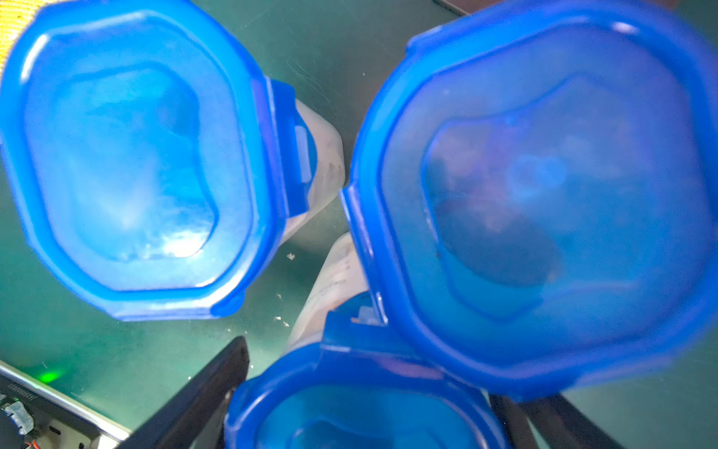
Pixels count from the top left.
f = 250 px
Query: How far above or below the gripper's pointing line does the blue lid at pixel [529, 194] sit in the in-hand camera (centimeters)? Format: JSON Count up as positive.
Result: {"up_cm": 6.4}
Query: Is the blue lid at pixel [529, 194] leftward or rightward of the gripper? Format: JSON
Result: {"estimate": "right"}
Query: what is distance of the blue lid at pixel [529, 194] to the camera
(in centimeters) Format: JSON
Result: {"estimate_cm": 6.0}
